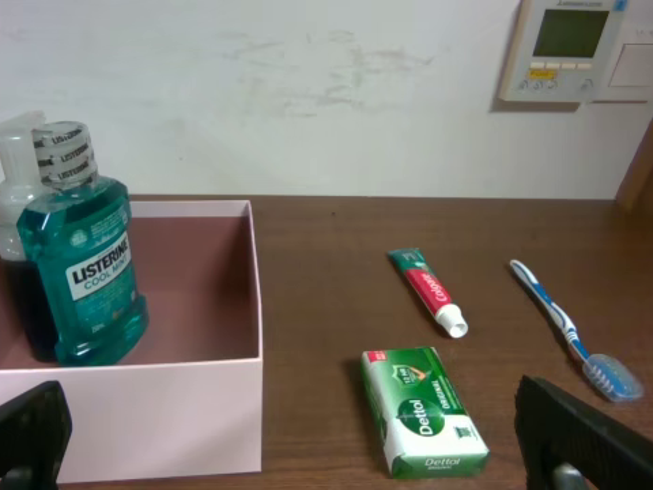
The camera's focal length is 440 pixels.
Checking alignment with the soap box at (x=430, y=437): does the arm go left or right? Right
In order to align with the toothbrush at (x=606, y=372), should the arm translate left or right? Right
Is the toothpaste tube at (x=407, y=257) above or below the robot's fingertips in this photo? Above
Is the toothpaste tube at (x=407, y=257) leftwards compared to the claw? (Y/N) N
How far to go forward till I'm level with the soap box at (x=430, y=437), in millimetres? 114 mm
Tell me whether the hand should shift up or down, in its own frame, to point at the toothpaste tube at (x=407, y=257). Down
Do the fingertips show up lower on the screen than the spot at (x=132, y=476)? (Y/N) N
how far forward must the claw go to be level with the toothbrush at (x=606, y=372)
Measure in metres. 0.19 m
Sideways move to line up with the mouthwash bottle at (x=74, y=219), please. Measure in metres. Left by 0.12 m
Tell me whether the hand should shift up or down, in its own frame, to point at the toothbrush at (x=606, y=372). Down
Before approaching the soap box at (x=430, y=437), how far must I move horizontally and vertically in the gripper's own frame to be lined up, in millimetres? Right by 87 mm, then down by 137 mm
